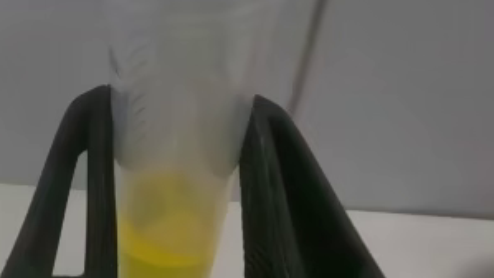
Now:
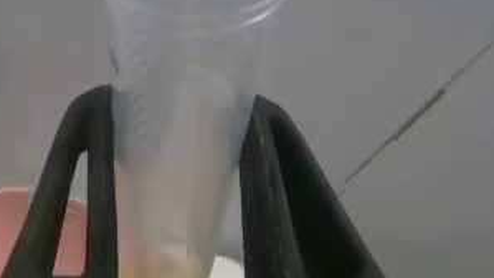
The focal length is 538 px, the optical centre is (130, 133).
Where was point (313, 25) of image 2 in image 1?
out of view
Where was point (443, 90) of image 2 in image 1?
out of view
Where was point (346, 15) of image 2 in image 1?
out of view
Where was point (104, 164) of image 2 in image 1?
on the gripper
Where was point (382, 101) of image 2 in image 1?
out of view
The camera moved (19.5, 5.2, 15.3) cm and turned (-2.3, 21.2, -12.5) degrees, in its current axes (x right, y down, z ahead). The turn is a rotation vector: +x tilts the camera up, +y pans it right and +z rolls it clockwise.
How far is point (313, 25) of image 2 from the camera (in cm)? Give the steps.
Same point in image 1: out of view, so can't triangulate
Estimated depth ~ 27.7 cm
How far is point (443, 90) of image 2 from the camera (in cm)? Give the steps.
Same point in image 1: out of view, so can't triangulate
Estimated depth ~ 31.2 cm
